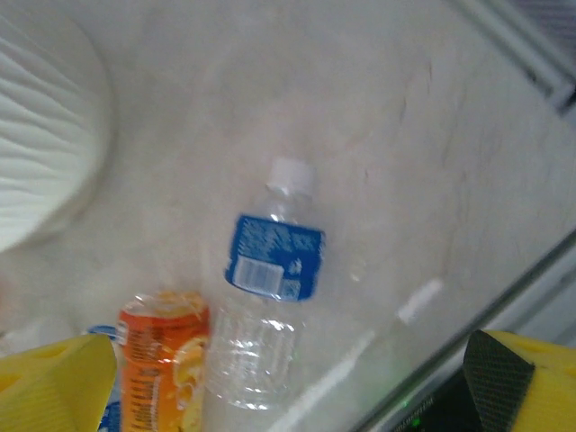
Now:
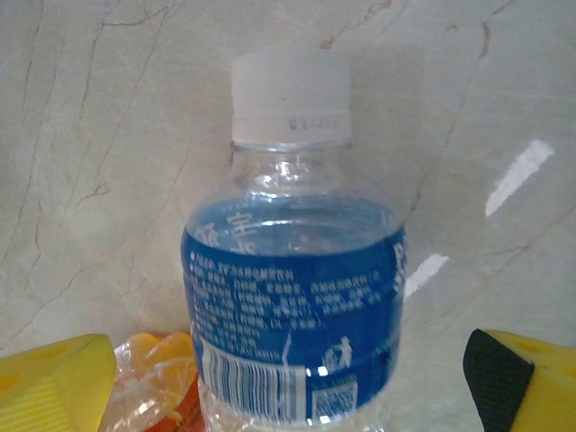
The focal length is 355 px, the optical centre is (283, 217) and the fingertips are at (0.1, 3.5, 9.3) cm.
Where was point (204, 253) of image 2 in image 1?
[252, 218]
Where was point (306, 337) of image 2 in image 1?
[286, 254]
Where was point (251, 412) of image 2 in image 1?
[255, 286]
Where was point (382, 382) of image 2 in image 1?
[309, 293]
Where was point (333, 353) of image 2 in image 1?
[293, 263]
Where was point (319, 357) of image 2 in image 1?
[288, 263]
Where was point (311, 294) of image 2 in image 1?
[292, 237]
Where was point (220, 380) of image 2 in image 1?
[244, 273]
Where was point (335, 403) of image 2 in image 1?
[290, 289]
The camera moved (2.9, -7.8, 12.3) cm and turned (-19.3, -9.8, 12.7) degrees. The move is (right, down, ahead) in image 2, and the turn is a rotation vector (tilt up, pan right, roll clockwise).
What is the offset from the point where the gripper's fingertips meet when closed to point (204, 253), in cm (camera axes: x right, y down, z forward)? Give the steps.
Match in image 1: (252, 218)
Lens distortion: small
Corrected for the turn = (252, 218) rotated by (19.3, 9.8, -12.7) degrees = (300, 95)
Parallax in y = 95 - 253 = -158 px
Pixels from centre = 95 - 217 = -122 px
Depth = (focal length * move down - pixels from centre * move ahead) / parallax = (355 * (-7.8) - (-122) * 12.3) / (-158) = (-2769 - (-1500.6)) / (-158) = -1268.4 / (-158) = 8.0 cm
Right of the camera = (x - centre x) * depth / focal length = (204 - 283) * 8.0 / 355 = -1.8 cm
Down from the camera = (y - centre y) * depth / focal length = (253 - 217) * 8.0 / 355 = 0.8 cm
Offset = (right, down, depth) - fingertips = (-1.8, 0.8, 8.0) - (0.1, 3.5, 9.3) = (-1.9, -2.7, -1.3) cm
Between the fingers? no
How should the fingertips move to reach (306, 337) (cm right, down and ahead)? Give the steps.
Match in image 1: (286, 254)
Lens distortion: small
Corrected for the turn = (286, 254) rotated by (19.3, 9.8, -12.7) degrees = (343, 124)
Parallax in y = 124 - 337 = -213 px
Pixels from centre = 124 - 217 = -93 px
Depth = (focal length * move down - pixels from centre * move ahead) / parallax = (355 * (-7.8) - (-93) * 12.3) / (-213) = (-2769 - (-1143.9)) / (-213) = -1625.1 / (-213) = 7.6 cm
Right of the camera = (x - centre x) * depth / focal length = (306 - 283) * 7.6 / 355 = 0.5 cm
Down from the camera = (y - centre y) * depth / focal length = (337 - 217) * 7.6 / 355 = 2.6 cm
Offset = (right, down, depth) - fingertips = (0.5, 2.6, 7.6) - (0.1, 3.5, 9.3) = (0.4, -0.9, -1.7) cm
Between the fingers? maybe
